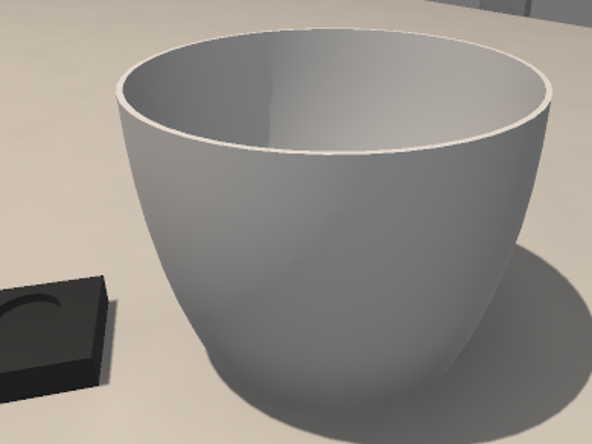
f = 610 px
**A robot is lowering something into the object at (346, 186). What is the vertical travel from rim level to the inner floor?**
approx. 108 mm

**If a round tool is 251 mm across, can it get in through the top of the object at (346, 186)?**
no

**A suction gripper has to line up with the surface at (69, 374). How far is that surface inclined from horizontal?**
approx. 90°

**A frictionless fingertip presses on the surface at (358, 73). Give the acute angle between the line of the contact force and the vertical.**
approx. 87°

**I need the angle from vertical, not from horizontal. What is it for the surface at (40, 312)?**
approx. 90°

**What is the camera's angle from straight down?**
approx. 60°

